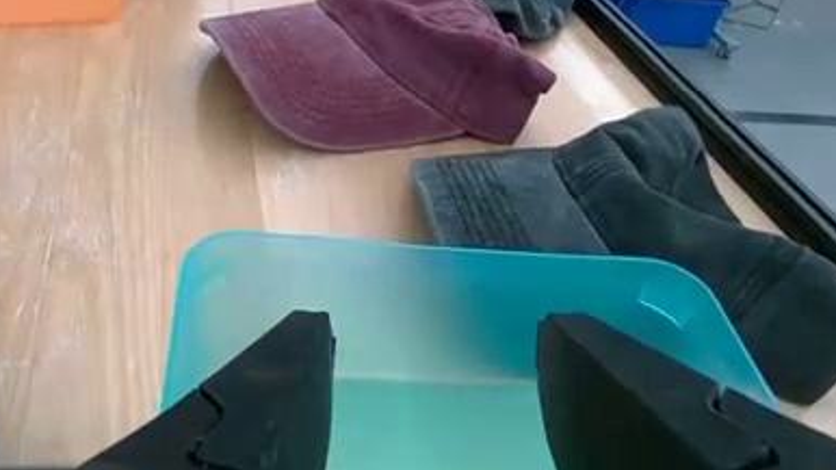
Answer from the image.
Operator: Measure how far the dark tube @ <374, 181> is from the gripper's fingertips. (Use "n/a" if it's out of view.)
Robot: n/a
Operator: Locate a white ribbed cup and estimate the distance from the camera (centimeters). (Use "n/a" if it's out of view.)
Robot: n/a
